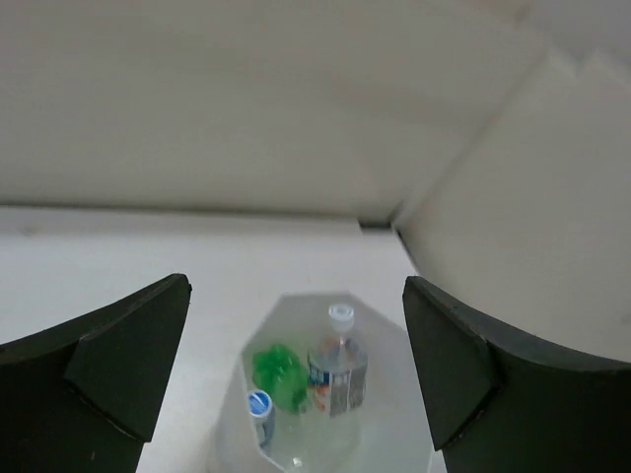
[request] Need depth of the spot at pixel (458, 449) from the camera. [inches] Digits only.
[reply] 3.8
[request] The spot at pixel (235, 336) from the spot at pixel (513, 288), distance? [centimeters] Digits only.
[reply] 60.0
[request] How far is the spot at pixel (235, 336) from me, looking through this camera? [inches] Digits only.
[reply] 26.8
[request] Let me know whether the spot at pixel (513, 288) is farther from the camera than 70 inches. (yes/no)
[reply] No.
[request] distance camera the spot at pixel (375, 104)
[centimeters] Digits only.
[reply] 73.6
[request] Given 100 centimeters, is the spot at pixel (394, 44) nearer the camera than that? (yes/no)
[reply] Yes.
